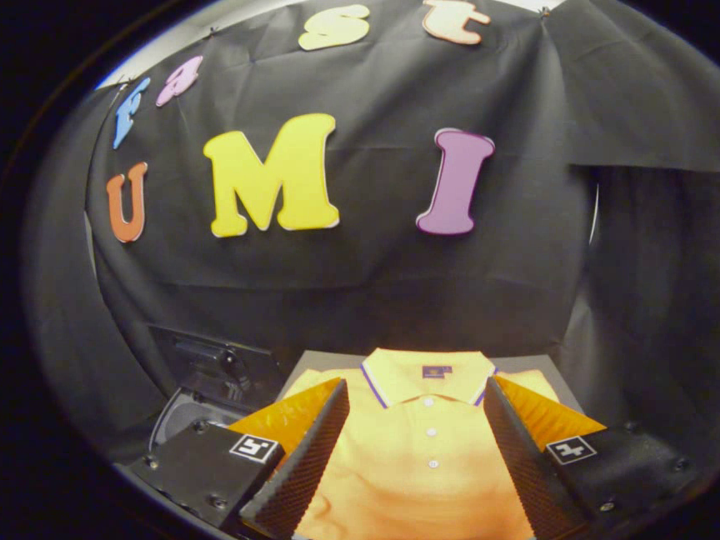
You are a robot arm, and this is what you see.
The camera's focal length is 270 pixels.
The camera is separated from pixel (345, 243) by 0.644 m.
The picture puts pixel (323, 101) at a depth of 0.489 m.
Pixel (252, 351) and pixel (417, 197) sit about 0.488 m from each other.
The estimated depth of pixel (261, 308) from the camera is 0.752 m.
Relative to the camera, pixel (252, 351) sits at a depth of 0.394 m.
The camera's distance to pixel (632, 374) comes out to 0.296 m.
The camera's distance to pixel (417, 197) comes out to 0.575 m.
